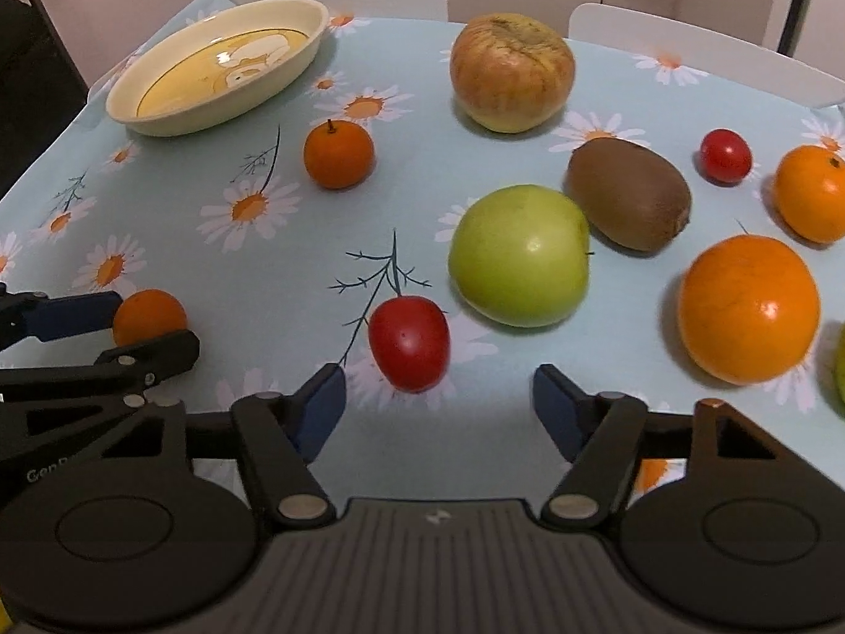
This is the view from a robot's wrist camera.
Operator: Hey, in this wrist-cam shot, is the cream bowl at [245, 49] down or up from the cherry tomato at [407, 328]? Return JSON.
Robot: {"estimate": "up"}
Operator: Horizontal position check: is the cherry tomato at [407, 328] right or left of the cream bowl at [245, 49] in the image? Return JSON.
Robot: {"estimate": "right"}
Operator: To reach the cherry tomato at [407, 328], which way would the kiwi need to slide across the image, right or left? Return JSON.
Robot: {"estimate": "left"}
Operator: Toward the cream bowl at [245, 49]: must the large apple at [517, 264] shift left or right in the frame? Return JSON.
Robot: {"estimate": "left"}
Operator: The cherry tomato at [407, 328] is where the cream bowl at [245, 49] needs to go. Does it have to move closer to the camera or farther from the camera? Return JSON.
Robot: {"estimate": "closer"}
